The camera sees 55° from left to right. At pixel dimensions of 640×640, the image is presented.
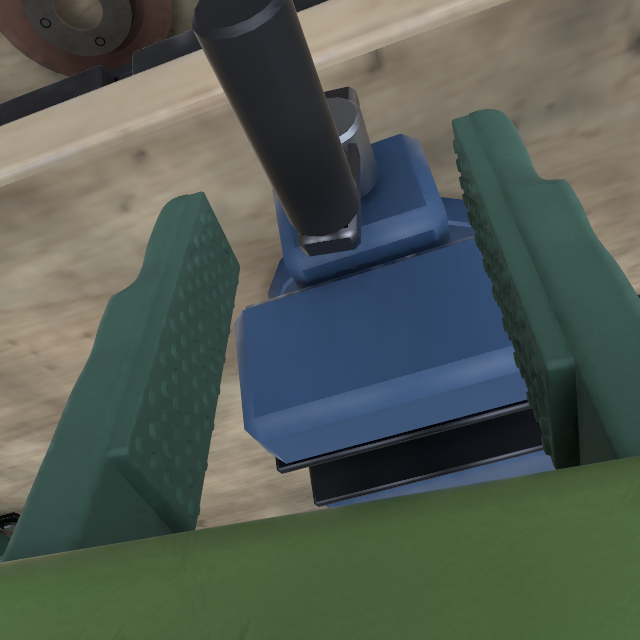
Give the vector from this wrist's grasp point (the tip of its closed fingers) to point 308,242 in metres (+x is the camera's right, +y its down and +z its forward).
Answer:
(-0.007, 0.010, 0.039)

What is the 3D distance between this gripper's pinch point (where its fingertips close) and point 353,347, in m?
0.072

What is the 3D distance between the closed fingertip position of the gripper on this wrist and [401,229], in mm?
74

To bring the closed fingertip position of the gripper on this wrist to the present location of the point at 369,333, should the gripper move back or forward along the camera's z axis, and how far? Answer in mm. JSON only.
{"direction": "forward", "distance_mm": 60}

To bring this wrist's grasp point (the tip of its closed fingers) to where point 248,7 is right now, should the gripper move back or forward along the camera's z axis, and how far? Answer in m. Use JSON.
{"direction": "back", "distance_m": 0.018}

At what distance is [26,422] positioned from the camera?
447 millimetres

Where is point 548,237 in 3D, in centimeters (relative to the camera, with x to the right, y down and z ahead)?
(3.2, -1.2, 8.6)

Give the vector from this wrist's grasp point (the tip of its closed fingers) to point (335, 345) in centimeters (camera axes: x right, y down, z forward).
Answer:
(0.1, 4.1, 6.1)

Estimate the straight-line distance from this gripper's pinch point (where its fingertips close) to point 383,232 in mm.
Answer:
73

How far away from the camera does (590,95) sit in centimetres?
28.3

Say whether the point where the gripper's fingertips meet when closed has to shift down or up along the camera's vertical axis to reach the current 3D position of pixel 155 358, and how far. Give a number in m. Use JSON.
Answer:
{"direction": "down", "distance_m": 0.039}

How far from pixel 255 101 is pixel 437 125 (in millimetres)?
166

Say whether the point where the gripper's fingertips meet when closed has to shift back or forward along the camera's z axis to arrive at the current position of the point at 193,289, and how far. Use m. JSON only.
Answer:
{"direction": "back", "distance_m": 0.028}

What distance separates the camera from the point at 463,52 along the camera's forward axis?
9.99 inches

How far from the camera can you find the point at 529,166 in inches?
4.08

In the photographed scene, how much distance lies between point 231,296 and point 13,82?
3.088 feet

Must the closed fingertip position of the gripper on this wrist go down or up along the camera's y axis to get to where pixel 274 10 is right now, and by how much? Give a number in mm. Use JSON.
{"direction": "up", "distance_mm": 30}

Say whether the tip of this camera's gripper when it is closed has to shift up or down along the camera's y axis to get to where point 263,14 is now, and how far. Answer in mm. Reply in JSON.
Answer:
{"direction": "up", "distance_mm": 29}

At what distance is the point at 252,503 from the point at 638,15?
1.866 ft

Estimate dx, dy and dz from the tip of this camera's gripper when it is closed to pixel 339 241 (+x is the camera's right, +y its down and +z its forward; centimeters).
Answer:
(0.2, 1.0, 3.8)
